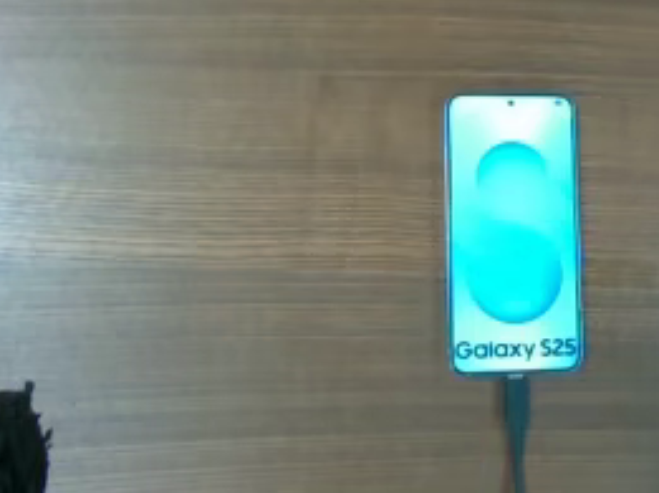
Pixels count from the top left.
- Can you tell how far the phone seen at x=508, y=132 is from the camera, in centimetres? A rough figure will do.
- About 44 cm.
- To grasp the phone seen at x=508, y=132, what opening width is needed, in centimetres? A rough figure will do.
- About 7 cm.
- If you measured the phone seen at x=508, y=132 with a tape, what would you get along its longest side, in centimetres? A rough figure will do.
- About 14 cm.
